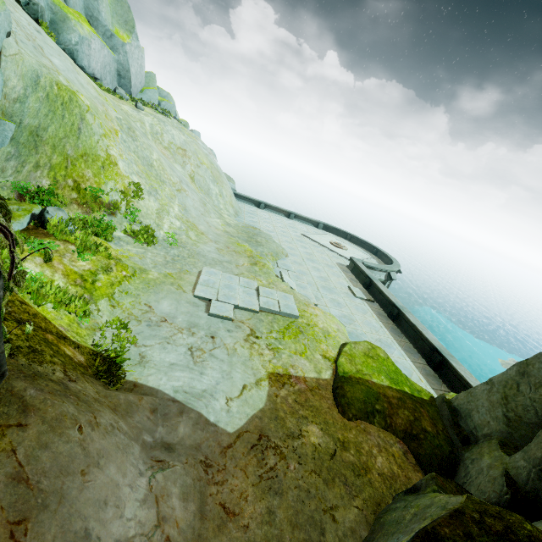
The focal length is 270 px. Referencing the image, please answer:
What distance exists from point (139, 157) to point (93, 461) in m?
14.4

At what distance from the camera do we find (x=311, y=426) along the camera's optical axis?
6.33 meters

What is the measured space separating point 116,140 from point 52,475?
543 inches

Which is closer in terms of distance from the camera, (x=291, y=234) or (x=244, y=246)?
(x=244, y=246)

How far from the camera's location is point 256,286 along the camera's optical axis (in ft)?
37.8

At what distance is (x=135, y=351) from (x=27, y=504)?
15.4 ft

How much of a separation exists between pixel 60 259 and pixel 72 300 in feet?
4.70

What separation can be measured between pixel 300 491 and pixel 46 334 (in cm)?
512

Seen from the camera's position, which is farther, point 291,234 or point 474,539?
point 291,234

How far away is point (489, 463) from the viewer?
19.6 ft

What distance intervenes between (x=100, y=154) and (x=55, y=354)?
34.8ft

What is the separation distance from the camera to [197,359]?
6.96m

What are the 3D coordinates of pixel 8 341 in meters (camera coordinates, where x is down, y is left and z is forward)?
(0.82, 3.06, 3.15)

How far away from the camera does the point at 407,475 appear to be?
608 centimetres

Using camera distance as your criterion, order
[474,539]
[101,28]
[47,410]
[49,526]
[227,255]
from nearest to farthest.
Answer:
[49,526] → [47,410] → [474,539] → [227,255] → [101,28]

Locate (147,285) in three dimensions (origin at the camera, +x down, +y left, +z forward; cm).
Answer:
(49, 409, 898)

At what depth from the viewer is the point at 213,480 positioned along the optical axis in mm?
4598

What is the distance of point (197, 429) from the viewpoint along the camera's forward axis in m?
5.25

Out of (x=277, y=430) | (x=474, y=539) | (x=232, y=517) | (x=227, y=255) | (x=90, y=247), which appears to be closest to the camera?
(x=474, y=539)

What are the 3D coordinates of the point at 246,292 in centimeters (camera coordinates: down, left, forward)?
(86, 99, 1078)

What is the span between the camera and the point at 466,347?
46.5 meters

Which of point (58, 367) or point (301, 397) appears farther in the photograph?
point (301, 397)

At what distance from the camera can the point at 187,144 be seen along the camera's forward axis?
21969 millimetres
